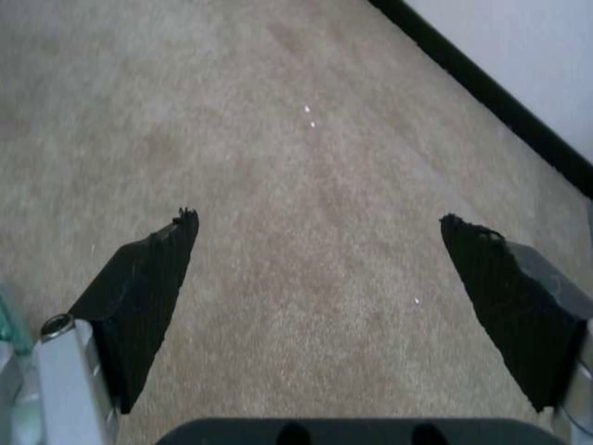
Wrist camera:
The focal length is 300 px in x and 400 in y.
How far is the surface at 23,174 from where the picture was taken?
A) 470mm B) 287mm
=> B
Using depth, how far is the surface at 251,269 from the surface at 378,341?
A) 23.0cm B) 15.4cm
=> B
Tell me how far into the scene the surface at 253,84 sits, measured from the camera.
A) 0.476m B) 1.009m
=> A
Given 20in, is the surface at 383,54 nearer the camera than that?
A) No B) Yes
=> A
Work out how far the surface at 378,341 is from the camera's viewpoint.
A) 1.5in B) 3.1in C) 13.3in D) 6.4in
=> C
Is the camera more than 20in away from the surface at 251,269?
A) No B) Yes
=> A
